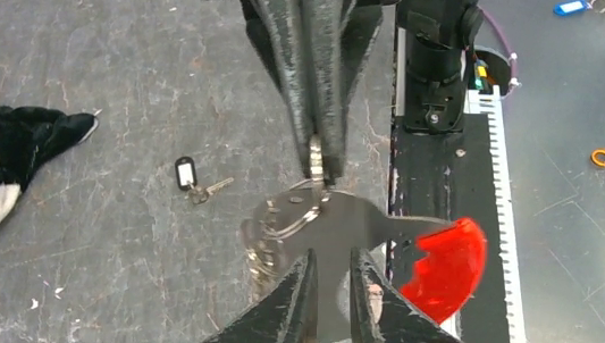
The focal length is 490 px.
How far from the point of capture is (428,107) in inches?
22.85

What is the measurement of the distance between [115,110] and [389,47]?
0.366 metres

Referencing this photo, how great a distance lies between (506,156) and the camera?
0.544 metres

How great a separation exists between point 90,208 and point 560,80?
58.4cm

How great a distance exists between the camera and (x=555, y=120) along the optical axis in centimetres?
56.6

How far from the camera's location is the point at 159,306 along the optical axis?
48.8cm

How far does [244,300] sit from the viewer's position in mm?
482

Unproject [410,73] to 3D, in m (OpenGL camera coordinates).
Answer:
(0.135, 0.121, -0.606)

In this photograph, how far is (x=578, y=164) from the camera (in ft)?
1.734

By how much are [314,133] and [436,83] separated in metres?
0.492

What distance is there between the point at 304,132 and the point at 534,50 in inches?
23.72

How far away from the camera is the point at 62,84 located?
0.678 meters

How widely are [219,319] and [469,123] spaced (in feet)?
1.173

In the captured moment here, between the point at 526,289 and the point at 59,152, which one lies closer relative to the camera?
the point at 526,289

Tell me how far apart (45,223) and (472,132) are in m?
0.493

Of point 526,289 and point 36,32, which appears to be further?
point 36,32

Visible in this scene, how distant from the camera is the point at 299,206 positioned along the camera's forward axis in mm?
153

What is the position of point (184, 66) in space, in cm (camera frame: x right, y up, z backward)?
(-15.7, 14.0, -67.8)

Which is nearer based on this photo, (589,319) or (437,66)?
(589,319)

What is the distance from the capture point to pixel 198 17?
732mm

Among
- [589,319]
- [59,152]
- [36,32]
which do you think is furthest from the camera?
[36,32]

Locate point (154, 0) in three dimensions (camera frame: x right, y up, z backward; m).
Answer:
(-0.219, 0.255, -0.764)

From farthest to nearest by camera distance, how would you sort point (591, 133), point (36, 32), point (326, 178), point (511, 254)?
point (36, 32)
point (591, 133)
point (511, 254)
point (326, 178)
